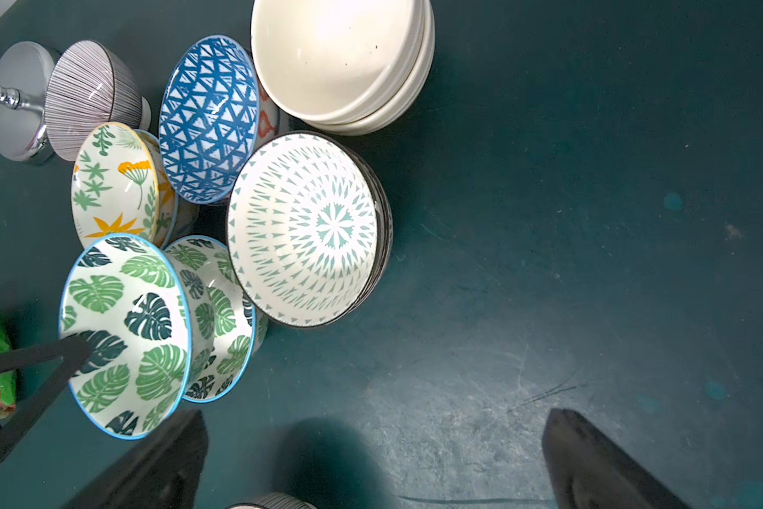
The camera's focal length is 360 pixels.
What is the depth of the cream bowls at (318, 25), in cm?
23.9
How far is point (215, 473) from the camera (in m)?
0.34
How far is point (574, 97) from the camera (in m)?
0.24
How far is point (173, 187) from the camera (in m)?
0.29
